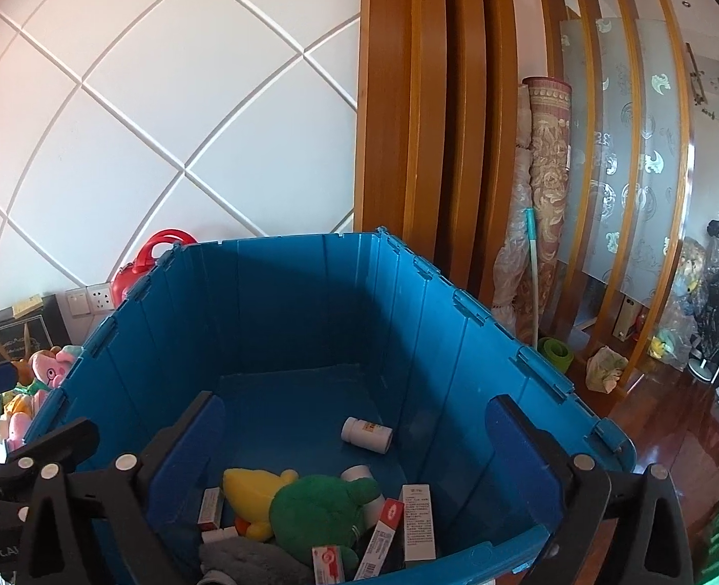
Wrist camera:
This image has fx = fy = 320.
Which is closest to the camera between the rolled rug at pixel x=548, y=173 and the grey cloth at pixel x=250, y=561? That's the grey cloth.
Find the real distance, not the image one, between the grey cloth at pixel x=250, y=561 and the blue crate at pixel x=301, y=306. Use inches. Somewhere around 18.4 in.
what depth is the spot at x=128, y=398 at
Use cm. Close to 24.4 cm.
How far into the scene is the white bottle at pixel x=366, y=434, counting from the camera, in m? That's 0.465 m.
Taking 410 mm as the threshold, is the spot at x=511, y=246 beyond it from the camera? Yes
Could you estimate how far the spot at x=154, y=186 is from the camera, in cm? That's 62.1 cm.
